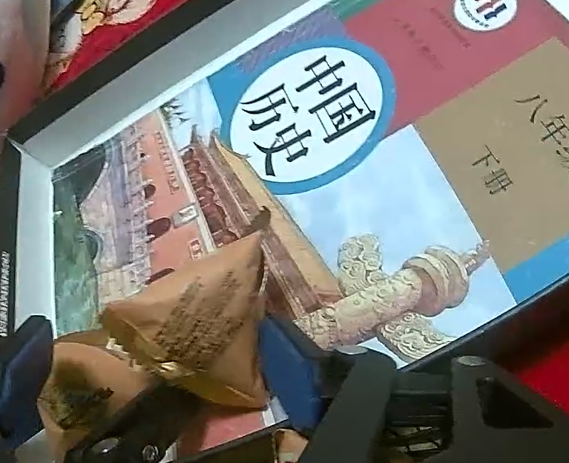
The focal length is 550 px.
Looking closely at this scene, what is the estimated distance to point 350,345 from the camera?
18.0cm

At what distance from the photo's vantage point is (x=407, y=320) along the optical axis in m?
0.18

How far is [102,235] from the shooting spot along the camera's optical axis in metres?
0.26

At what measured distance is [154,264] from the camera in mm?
238

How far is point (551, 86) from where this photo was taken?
192 millimetres

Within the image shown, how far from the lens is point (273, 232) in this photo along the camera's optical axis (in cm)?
22.0

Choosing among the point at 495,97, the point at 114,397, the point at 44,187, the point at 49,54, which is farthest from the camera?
the point at 49,54

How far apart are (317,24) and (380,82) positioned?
58mm

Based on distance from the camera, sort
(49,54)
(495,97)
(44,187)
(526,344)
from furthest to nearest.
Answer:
(49,54) → (44,187) → (495,97) → (526,344)

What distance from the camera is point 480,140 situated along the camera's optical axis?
198 millimetres

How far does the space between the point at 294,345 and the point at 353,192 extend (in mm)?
108

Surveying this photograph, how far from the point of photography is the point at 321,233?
21.0cm

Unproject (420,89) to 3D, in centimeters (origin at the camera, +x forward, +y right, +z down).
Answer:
(22.1, 5.8, -5.7)

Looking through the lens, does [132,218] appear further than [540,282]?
Yes

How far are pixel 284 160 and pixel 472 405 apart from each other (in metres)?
0.17

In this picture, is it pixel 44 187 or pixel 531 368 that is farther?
pixel 44 187

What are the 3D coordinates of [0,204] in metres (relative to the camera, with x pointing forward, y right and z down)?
(0.266, -0.150, -0.013)

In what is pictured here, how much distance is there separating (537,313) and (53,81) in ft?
1.26

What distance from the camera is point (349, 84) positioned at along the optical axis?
0.24m

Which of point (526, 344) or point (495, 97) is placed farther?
point (495, 97)

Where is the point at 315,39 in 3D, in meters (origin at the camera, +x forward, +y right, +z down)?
(0.262, 0.018, -0.093)

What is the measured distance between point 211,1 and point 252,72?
0.158ft

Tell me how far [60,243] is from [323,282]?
0.489ft
